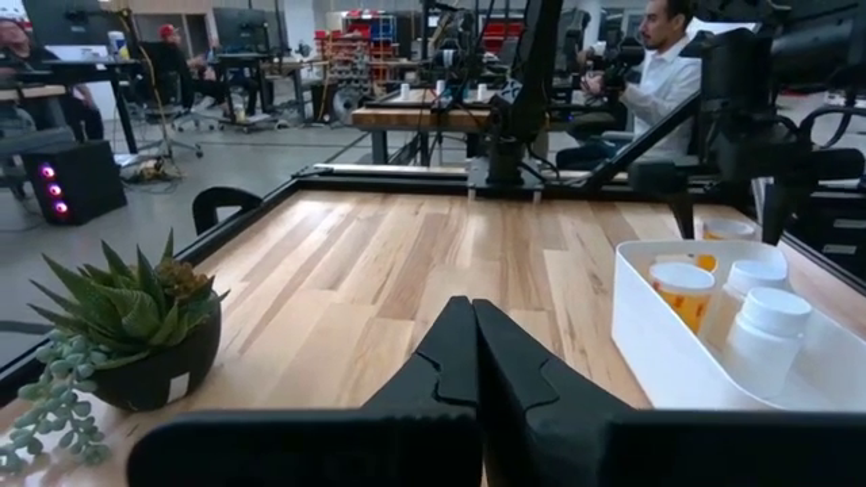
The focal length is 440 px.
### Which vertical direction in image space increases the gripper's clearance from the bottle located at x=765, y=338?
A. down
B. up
B.

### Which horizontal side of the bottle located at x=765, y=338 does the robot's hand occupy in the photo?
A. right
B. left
B.

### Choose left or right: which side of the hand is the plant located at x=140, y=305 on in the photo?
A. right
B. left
B.

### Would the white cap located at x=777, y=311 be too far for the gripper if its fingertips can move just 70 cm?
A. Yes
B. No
B.

